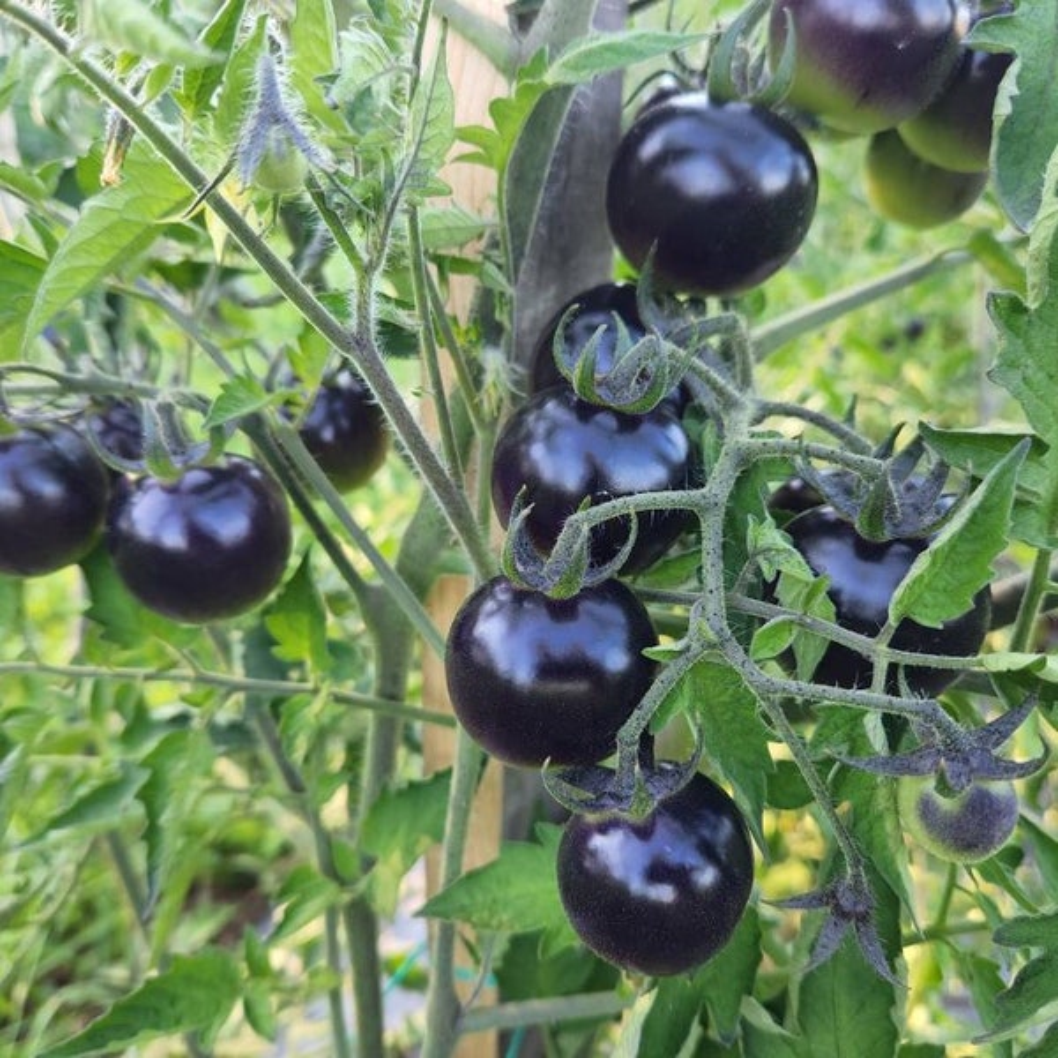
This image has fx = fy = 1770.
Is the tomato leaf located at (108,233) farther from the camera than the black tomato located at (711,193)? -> no
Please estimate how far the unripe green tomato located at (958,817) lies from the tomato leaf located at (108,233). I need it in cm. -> Straight line: 20.7 cm.
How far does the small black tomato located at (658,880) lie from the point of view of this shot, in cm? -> Depth: 36.9 cm.
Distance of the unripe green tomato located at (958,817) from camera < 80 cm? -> yes
